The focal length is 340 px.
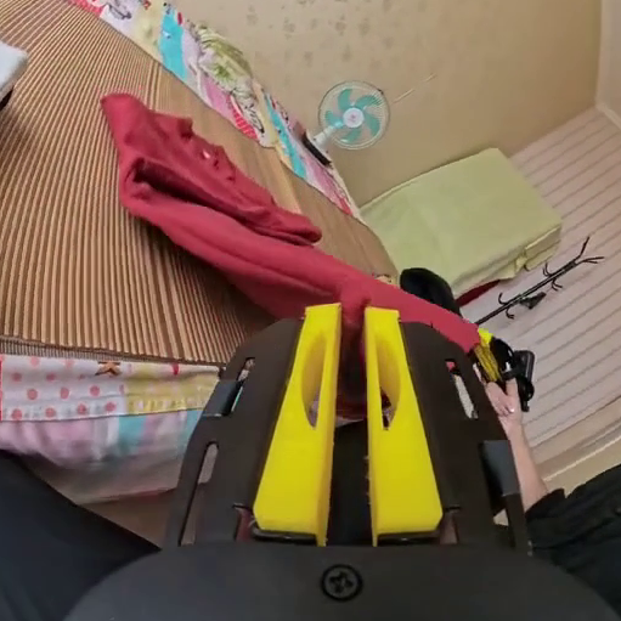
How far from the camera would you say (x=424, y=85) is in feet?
6.587

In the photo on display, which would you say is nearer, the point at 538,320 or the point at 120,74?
the point at 120,74

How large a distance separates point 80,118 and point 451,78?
8.052 ft

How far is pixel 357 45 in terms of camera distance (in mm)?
1665

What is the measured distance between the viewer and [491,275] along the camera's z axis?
2.572 metres

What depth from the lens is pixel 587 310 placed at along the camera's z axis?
2.345 meters

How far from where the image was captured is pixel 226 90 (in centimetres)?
127.1

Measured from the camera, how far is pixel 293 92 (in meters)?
1.841

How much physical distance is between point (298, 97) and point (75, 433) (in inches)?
83.98

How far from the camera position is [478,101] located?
2.209m

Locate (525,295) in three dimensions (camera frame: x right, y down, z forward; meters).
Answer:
(1.778, -0.132, 2.480)

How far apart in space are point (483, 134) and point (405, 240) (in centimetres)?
121.8

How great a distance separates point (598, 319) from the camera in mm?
2289

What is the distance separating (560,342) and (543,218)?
1.082 m

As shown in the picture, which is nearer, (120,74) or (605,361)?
(120,74)

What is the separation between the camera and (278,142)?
1431 millimetres

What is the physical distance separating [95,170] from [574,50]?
3515 millimetres

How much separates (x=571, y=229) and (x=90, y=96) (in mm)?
3435

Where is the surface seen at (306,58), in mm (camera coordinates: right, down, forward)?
(-64, -1437, 1670)

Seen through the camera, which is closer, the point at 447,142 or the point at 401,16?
the point at 401,16

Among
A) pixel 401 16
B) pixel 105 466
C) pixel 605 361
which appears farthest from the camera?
pixel 605 361

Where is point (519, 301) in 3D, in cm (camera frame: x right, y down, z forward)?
(172.8, -8.0, 250.0)

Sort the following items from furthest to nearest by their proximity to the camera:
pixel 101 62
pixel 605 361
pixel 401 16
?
pixel 605 361, pixel 401 16, pixel 101 62
